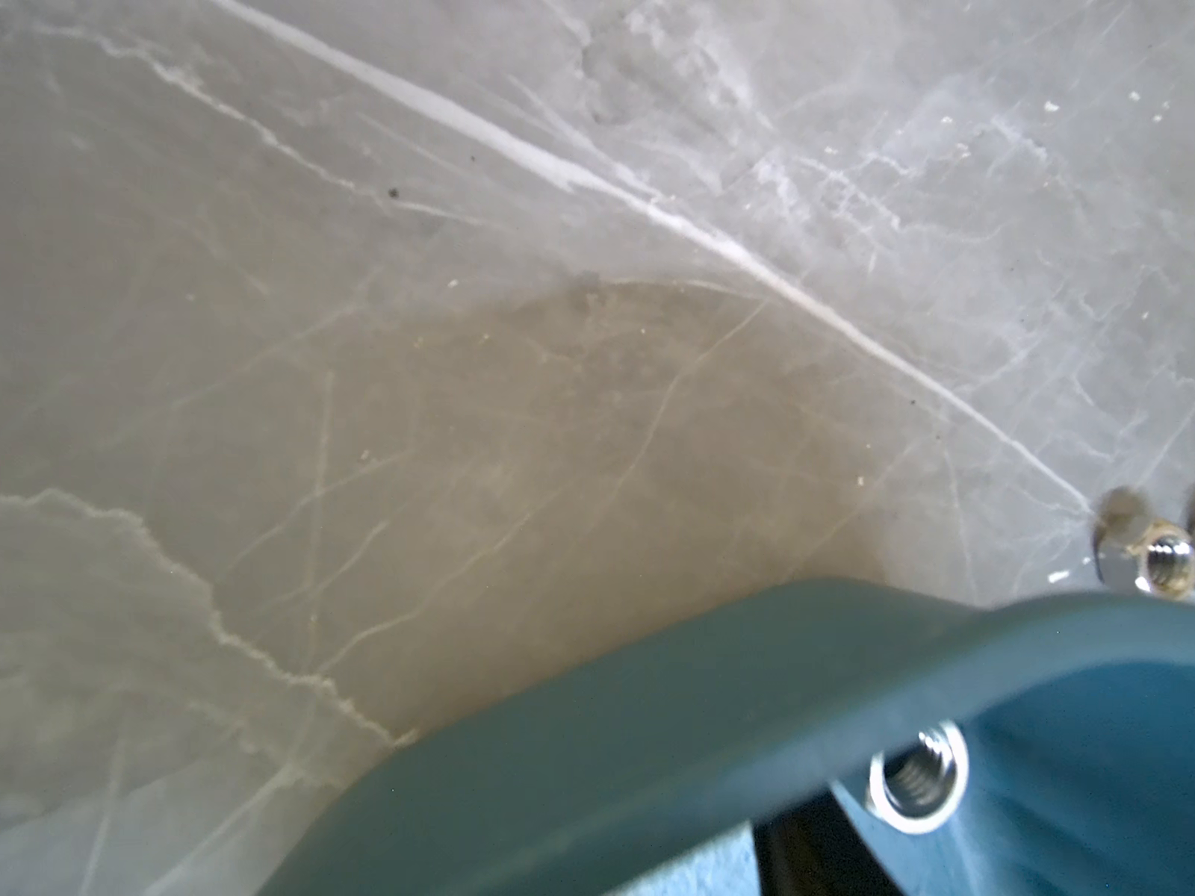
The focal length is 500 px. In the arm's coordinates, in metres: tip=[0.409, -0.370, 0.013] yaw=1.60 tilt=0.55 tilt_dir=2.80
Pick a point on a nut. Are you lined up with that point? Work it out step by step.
Nut: at (916, 779)
Where the gripper would land: (638, 694)
Gap right in the image: about 0.056 m
Gap up in the image: about -0.016 m
Image right, in the arm's axes = (cos(yaw), sin(yaw)) = (cos(1.60), sin(1.60)) = (-0.029, 1.000)
Image up, in the arm's axes = (-sin(yaw), cos(yaw)) = (-1.000, -0.029)
Move = gap right * image right + gap up * image up = 0.056 * (-0.029, 1.000) + (-0.016) * (-1.000, -0.029) = (0.014, 0.056) m
Goal = tip + move = (0.409, -0.370) + (0.014, 0.056) = (0.423, -0.314) m
Distance to move = sqrt(0.014^2 + 0.056^2) = 0.058 m
Lined up (within 0.02 m)? 0.058 >= 0.02, so no
